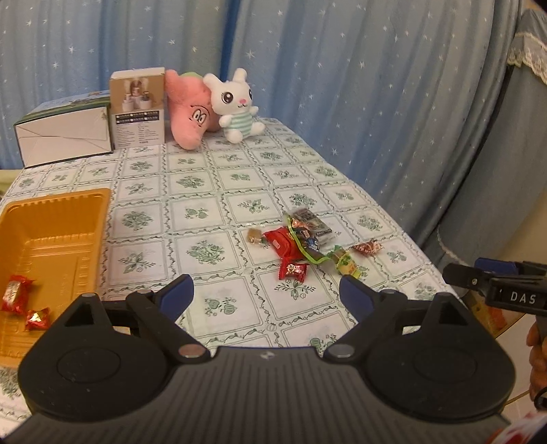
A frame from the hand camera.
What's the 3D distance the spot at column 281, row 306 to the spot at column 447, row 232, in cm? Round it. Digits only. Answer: 121
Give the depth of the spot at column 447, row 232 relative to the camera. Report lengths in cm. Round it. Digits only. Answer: 109
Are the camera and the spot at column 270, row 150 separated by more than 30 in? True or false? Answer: false
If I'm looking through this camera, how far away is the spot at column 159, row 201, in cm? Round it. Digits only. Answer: 42
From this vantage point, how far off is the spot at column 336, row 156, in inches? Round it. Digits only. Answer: 40
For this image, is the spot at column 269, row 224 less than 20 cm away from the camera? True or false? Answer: false
